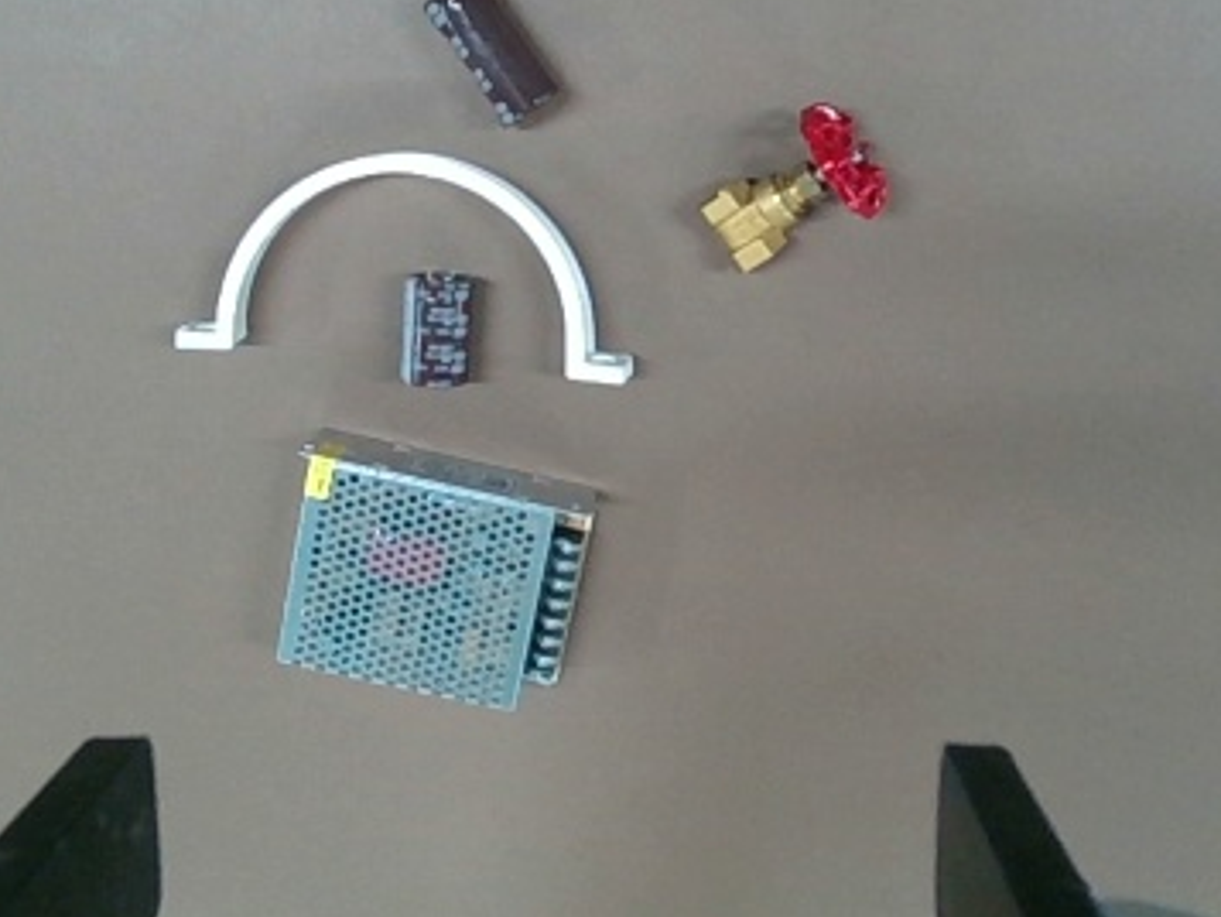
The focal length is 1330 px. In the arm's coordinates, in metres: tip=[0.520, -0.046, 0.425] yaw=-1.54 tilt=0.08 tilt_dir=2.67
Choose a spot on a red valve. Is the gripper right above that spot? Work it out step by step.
Red valve: pixel (843, 162)
Spot straight below the gripper: (642, 305)
Offset right in the image: about 0.083 m
Offset up in the image: about 0.063 m
Image right, in the arm's axes = (cos(yaw), sin(yaw)) = (cos(-1.54), sin(-1.54)) = (0.031, -1.000)
Image up, in the arm's axes = (-sin(yaw), cos(yaw)) = (1.000, 0.031)
Move = offset right * image right + offset up * image up = 0.083 * (0.031, -1.000) + 0.063 * (1.000, 0.031) = (0.066, -0.081) m
Target = tip + move = (0.520, -0.046) + (0.066, -0.081) = (0.586, -0.127) m
Length of the move = sqrt(0.066^2 + (-0.081)^2) = 0.104 m
Lined up (within 0.02 m)? 0.104 >= 0.02, so no
